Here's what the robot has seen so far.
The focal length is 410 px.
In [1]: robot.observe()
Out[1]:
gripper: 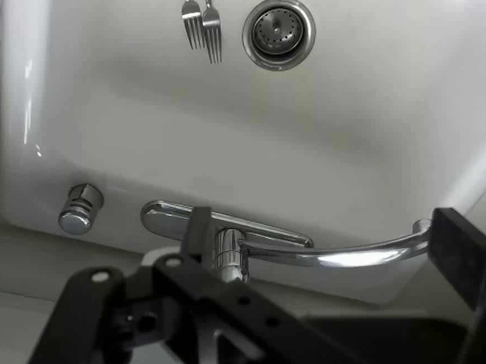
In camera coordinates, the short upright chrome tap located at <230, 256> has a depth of 54 centimetres.
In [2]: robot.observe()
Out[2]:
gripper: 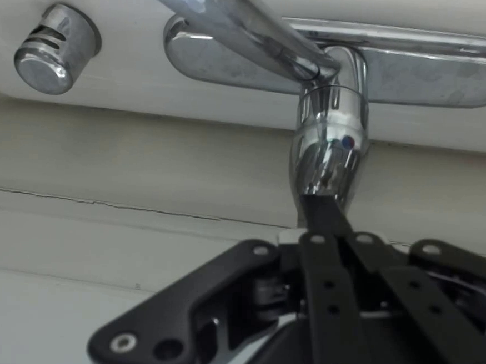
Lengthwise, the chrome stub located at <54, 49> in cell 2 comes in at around 7 centimetres.
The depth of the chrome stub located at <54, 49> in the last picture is 28 centimetres.
